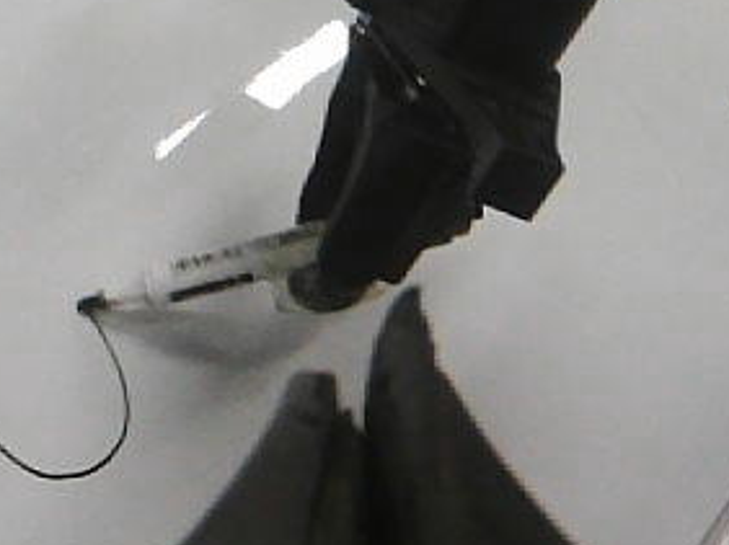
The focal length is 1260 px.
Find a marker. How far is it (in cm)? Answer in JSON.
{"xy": [264, 257], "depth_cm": 41.4}
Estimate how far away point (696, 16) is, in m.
0.651
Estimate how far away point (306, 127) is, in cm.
49.9
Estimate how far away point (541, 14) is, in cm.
36.2
